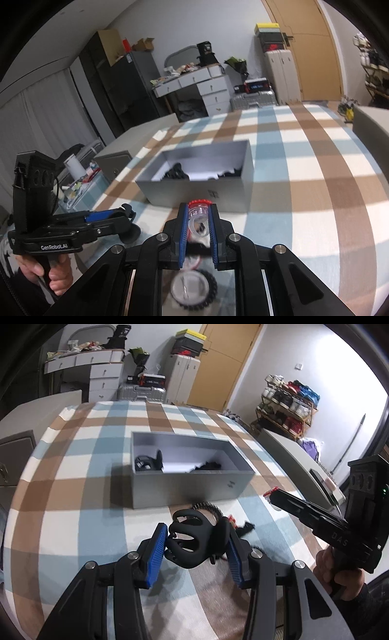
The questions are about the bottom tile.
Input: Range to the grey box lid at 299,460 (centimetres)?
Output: 44.8 centimetres
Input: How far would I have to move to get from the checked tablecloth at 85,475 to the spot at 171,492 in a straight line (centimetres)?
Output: 14.9 centimetres
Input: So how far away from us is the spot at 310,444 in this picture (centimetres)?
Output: 108.3 centimetres
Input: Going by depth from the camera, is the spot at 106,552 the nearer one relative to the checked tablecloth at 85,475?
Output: yes
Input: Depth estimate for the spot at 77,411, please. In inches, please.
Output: 12.3 inches
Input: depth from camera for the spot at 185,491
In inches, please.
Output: 7.7 inches
